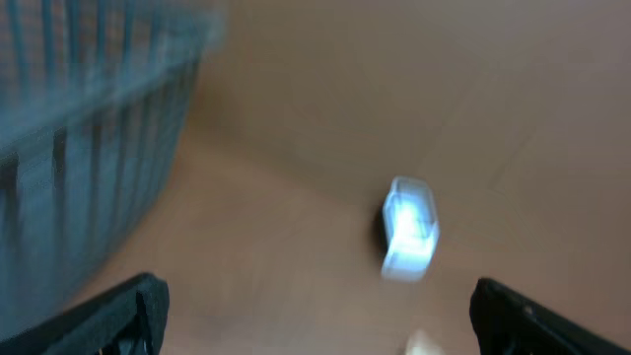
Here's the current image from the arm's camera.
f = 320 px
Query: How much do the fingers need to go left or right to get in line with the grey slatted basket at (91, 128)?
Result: For the grey slatted basket at (91, 128): 15 centimeters left.
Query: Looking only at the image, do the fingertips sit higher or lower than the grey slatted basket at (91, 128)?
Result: The fingertips are lower in the image.
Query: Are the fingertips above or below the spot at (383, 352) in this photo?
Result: The fingertips appear above the spot at (383, 352) in the photo.
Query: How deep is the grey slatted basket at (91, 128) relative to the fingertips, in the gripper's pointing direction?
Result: 14 centimeters or so.
